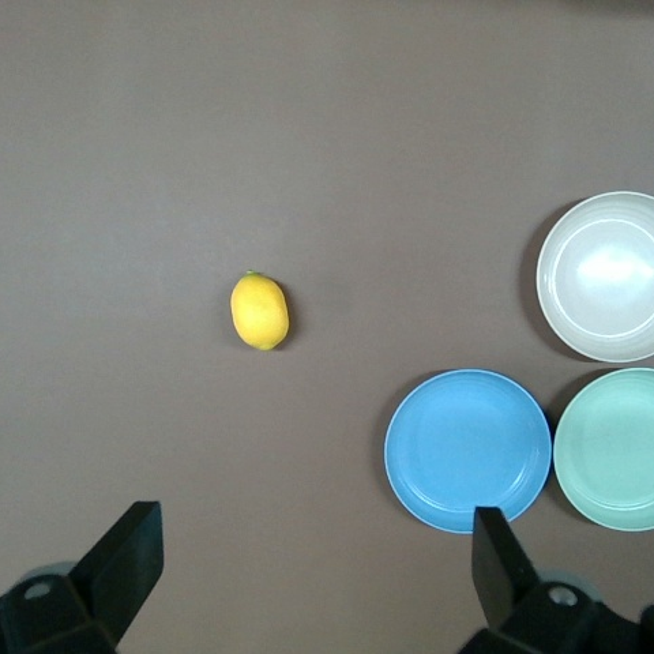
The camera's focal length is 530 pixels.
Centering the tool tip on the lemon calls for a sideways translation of 3.7 inches to the left.
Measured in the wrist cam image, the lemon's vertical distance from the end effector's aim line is 2.3 inches up.
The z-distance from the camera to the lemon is 22.9 inches.
